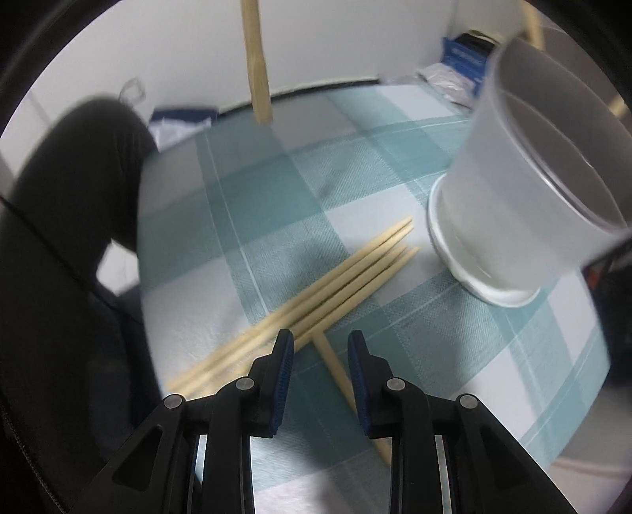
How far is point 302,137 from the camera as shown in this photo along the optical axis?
0.178 m

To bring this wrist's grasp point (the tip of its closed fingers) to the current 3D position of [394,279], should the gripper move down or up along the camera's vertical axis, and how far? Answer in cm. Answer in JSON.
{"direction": "up", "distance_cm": 3.4}

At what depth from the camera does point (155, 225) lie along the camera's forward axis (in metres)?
0.150

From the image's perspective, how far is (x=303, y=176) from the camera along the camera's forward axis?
0.163 metres

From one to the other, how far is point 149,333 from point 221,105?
0.987 m

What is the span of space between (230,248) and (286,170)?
0.071 meters

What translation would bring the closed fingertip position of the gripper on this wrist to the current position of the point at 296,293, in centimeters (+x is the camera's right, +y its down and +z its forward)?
(-1.6, -2.6, 0.5)

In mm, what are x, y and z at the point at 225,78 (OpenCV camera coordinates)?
(-363, -734, 639)

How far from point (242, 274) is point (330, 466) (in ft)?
0.393

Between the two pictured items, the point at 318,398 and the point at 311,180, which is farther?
the point at 311,180

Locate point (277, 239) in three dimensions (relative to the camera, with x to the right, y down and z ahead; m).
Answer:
(-0.028, -0.021, 0.145)

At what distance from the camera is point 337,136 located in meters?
0.179

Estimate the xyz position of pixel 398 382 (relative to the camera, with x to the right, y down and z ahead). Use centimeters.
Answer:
(2.7, 3.9, 7.8)

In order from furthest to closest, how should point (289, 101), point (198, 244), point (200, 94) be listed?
point (200, 94) > point (289, 101) > point (198, 244)

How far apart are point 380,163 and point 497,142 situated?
109mm

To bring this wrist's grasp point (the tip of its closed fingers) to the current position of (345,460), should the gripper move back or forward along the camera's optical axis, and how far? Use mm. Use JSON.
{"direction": "back", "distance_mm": 28}

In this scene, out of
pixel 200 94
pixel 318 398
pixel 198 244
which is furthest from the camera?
pixel 200 94

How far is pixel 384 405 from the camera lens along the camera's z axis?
0.072m

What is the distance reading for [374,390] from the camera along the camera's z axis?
0.254 feet

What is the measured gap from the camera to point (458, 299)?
13.4 cm

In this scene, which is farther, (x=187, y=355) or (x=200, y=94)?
(x=200, y=94)

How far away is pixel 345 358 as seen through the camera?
0.400 feet

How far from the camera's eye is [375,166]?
0.553 ft

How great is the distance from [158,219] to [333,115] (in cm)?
17.6

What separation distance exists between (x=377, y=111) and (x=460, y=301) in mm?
189

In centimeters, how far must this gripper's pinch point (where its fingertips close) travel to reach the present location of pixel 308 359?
1.4

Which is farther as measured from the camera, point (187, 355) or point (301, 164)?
point (301, 164)
